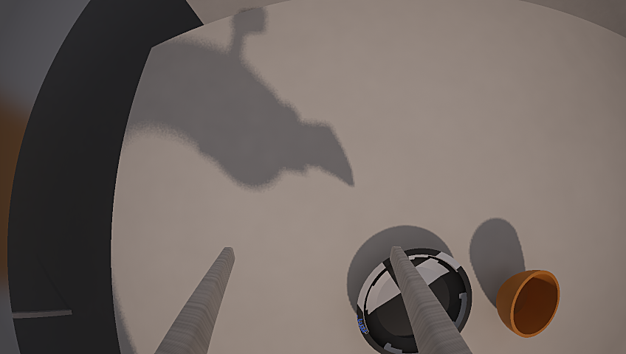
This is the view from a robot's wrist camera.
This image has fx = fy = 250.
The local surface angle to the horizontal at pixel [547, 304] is 85°.
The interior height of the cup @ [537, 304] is 3.3 cm.
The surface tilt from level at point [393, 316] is 0°.
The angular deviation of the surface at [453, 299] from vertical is 53°.
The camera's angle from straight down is 18°.
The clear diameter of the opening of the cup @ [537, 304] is 4.3 cm.
